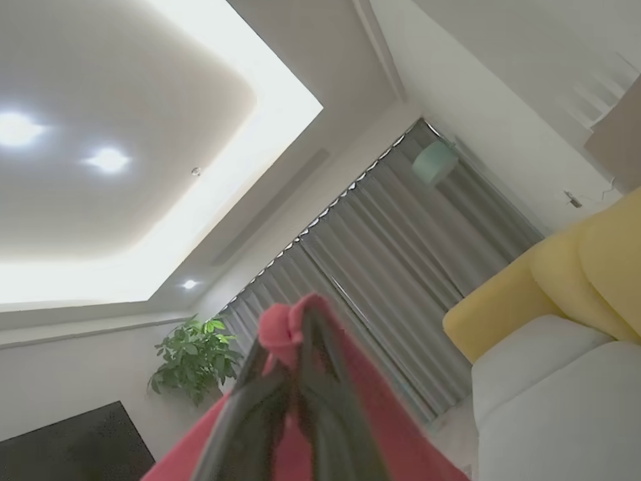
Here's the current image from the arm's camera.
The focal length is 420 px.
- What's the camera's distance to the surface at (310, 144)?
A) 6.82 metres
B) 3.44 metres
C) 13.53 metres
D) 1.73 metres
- B
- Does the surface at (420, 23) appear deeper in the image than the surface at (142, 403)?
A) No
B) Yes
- A
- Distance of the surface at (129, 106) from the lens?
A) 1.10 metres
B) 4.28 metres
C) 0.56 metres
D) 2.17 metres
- D
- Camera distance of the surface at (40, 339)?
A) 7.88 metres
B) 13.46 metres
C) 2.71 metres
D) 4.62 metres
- C
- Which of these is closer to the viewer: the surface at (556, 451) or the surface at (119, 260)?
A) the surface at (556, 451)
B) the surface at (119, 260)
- A
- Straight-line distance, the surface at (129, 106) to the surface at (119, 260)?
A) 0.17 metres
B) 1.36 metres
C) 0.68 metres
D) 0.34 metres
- B
